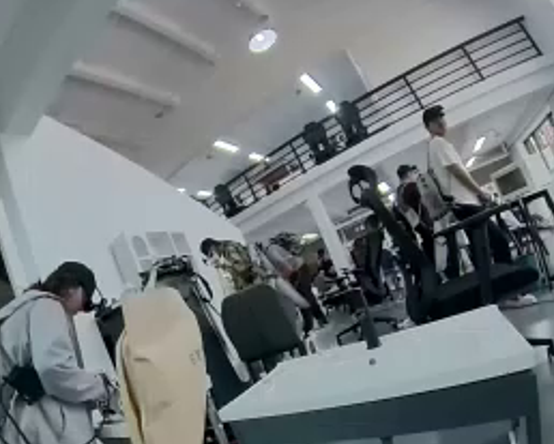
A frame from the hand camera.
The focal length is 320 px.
**Question:** What's the distance between the surface at (400,417) and the surface at (125,260) (inches)? Round it. Answer in JSON.
**Answer:** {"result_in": 117}

**Question:** Is the surface at (209,82) at a shallower depth than the surface at (381,363)? Answer in JSON.
**Answer:** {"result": false}

**Question:** Compute the norm of the vector from the surface at (209,82) to the surface at (391,395). Answer in inches. Round it. Answer in JSON.
**Answer:** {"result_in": 304}

**Question:** Using depth, how far is the surface at (381,363) from the surface at (372,339) (inches)? Round it. Answer in JSON.
**Answer:** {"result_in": 6}

